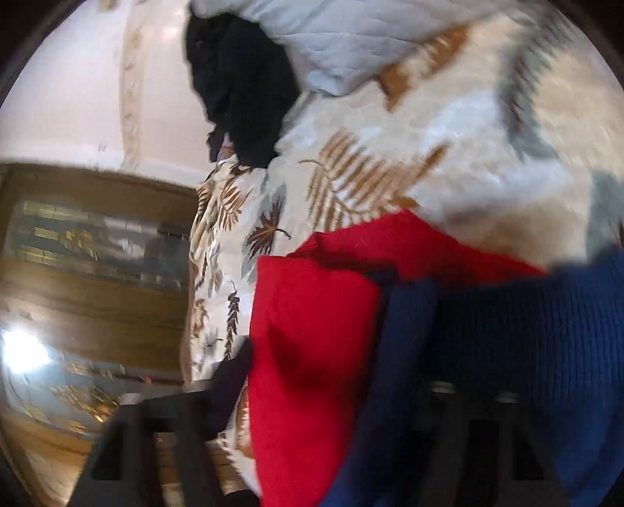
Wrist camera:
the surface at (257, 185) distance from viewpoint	44.1 cm
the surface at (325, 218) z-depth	23.6 cm
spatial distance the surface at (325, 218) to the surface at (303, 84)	29.6 cm
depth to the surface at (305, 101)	31.7 cm
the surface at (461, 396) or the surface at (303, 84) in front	the surface at (461, 396)
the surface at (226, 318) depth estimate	42.4 cm
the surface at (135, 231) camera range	97.8 cm
